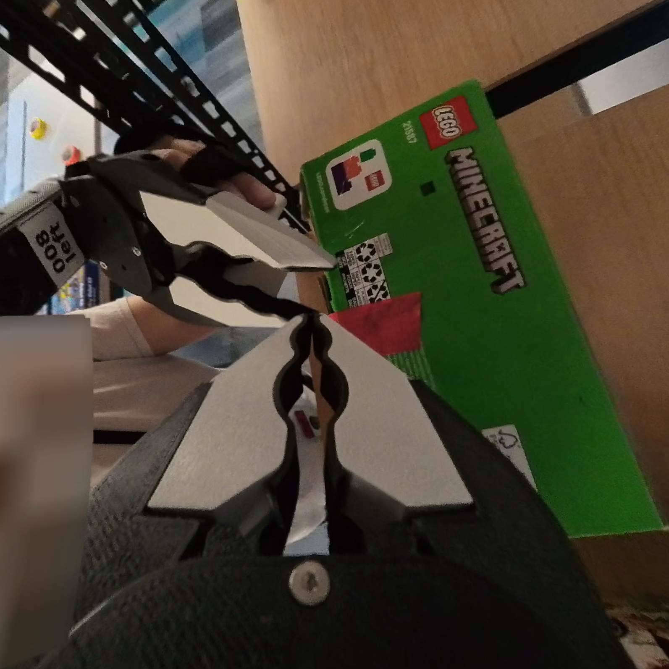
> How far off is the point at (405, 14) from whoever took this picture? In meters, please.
0.493 meters
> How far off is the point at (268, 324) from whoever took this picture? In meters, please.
0.184 meters
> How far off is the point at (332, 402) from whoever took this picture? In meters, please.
0.109 meters
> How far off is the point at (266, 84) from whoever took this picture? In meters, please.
0.571 meters
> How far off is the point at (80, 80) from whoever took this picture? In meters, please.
0.231 meters
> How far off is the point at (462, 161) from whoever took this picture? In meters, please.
0.154 meters
